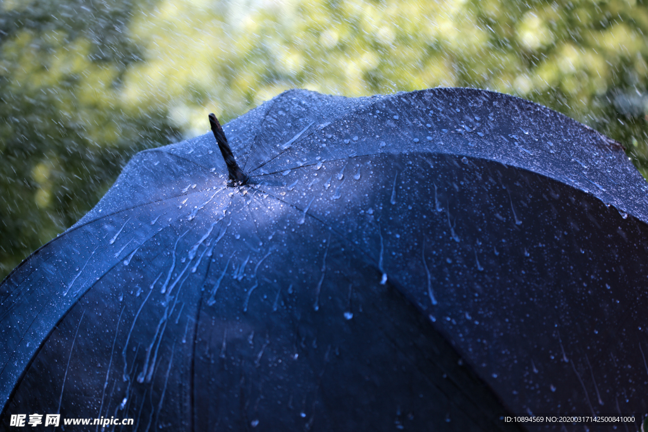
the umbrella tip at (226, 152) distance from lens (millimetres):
629
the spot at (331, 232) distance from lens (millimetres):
591
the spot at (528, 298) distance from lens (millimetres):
582
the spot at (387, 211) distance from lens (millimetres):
597
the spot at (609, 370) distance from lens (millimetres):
610
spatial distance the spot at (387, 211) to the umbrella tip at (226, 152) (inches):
6.1
